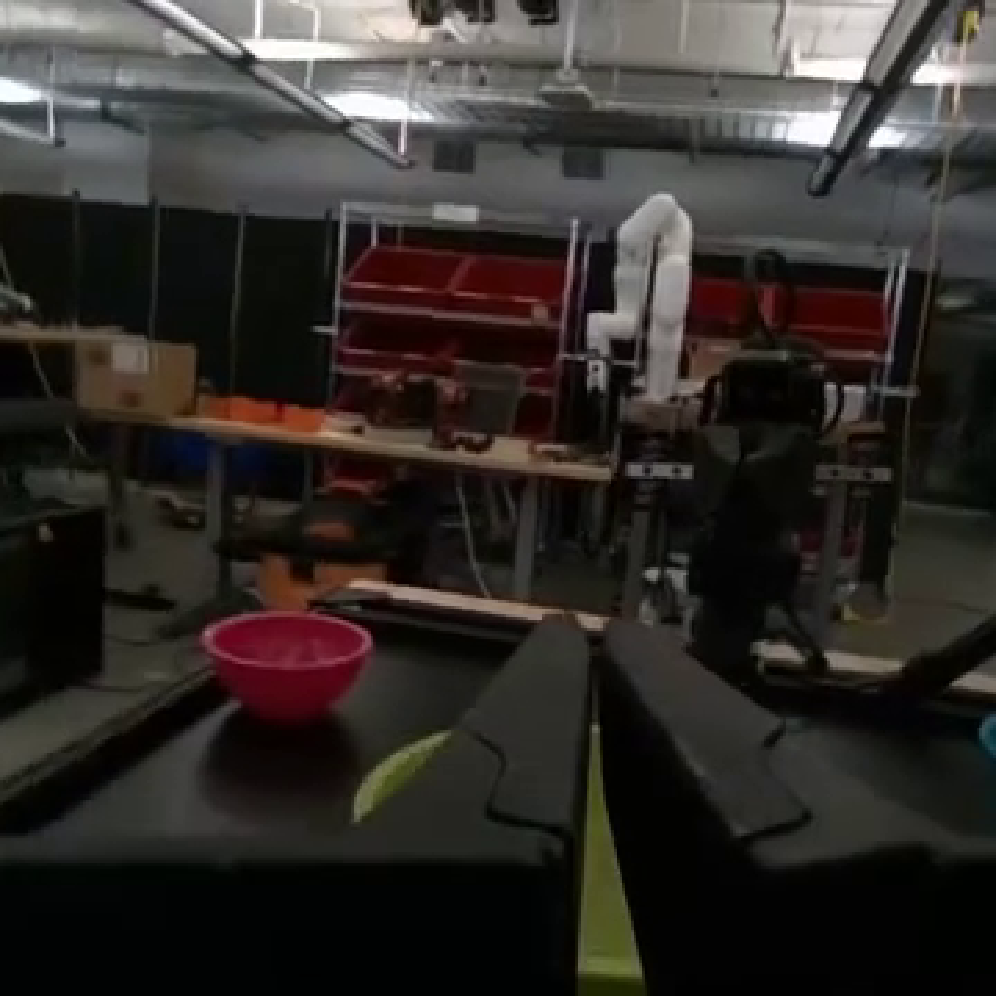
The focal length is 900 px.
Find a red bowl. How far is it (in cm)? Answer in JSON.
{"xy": [302, 676], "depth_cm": 61.5}
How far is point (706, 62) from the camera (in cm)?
368.3
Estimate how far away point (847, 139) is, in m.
4.07
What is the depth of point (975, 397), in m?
4.46
